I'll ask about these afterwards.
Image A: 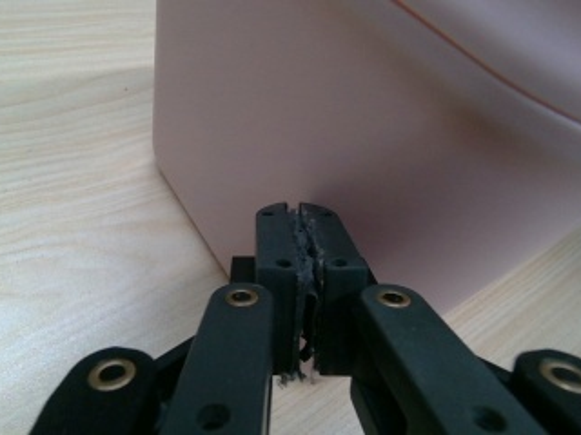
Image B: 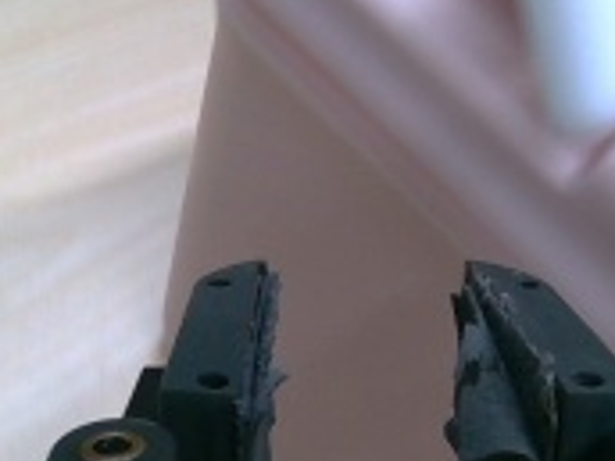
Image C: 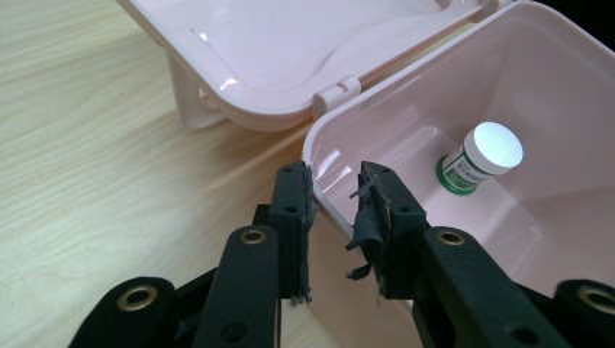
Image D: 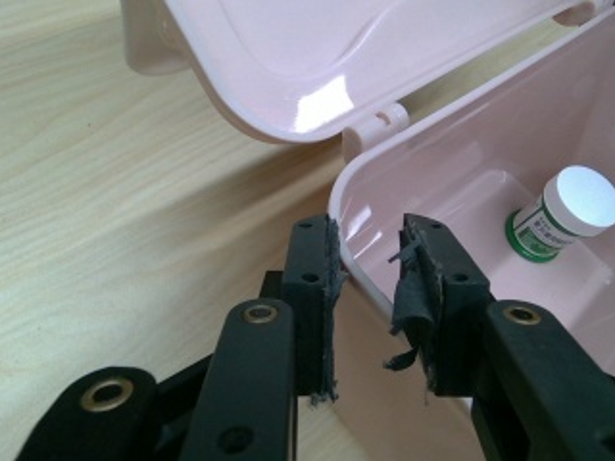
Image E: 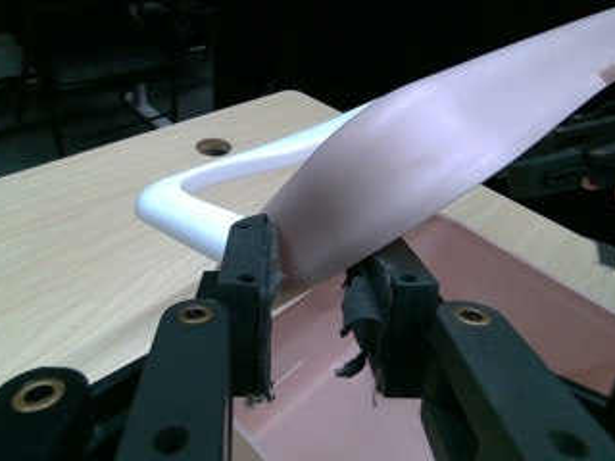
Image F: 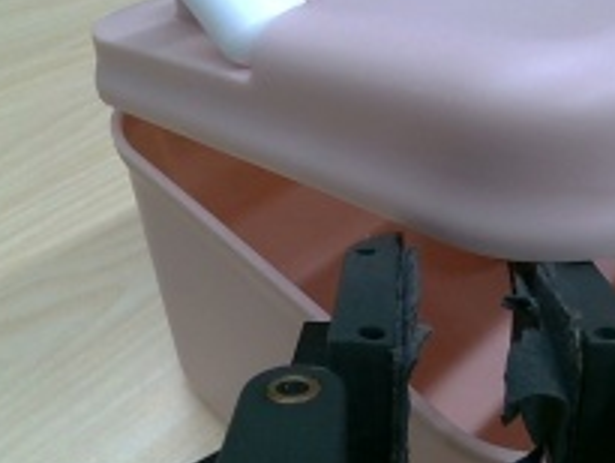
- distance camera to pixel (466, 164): 9.1 cm
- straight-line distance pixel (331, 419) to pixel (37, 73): 41.5 cm
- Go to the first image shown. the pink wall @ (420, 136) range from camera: 7.3 cm
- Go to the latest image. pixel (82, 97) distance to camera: 41.3 cm
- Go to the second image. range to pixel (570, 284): 10.0 cm
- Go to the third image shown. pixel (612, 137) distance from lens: 20.9 cm
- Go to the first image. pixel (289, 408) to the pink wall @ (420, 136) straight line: 11.5 cm
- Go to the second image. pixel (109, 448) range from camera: 7.1 cm
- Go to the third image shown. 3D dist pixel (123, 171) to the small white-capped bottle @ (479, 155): 25.8 cm
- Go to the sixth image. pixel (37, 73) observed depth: 42.9 cm
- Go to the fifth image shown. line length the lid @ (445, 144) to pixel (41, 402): 8.1 cm
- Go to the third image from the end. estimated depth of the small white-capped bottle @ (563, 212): 22.2 cm
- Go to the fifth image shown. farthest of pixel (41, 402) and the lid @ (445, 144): The lid @ (445, 144)
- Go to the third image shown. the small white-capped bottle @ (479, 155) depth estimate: 23.2 cm
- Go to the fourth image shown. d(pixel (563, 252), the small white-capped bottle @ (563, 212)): 6.5 cm
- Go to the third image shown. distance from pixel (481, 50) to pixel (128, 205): 26.5 cm
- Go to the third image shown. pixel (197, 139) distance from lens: 24.8 cm
